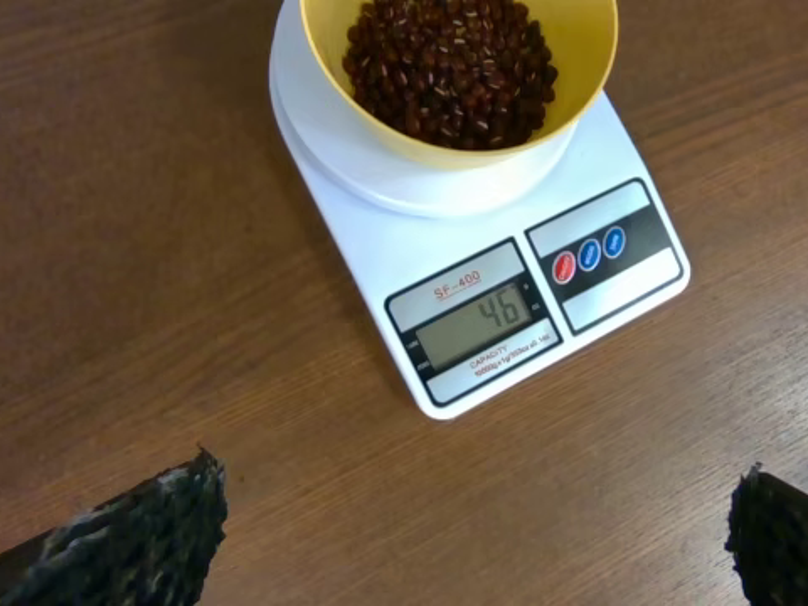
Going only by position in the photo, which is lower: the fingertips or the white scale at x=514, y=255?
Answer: The fingertips.
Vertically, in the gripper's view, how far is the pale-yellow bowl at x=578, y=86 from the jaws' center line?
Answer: Up 53mm.
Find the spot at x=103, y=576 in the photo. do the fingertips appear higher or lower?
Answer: Higher.
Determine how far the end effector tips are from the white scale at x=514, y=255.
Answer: 172mm.
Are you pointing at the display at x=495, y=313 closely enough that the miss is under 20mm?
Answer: No.
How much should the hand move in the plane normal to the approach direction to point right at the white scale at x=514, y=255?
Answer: Right 13mm, then down 20mm.
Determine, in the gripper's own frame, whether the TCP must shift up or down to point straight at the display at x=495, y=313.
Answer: Down.
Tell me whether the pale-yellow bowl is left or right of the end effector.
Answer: Right.
